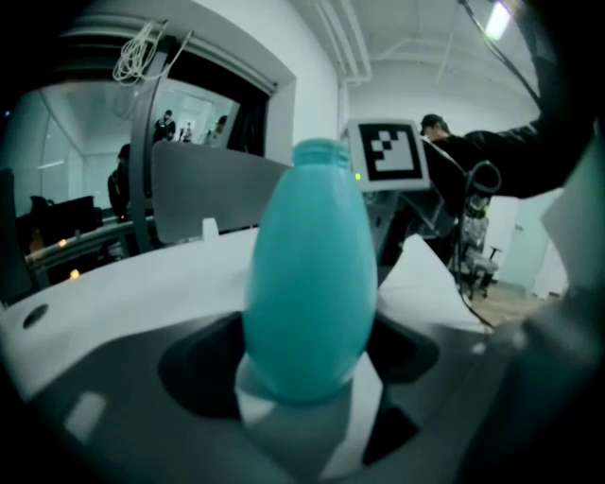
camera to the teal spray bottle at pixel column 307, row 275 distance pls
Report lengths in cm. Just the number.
6.0
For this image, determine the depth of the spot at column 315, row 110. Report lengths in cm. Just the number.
97.6
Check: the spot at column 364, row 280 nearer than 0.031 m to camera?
No
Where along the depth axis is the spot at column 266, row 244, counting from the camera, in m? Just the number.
0.070
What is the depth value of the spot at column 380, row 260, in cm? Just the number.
13.0
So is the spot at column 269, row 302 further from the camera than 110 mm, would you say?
No
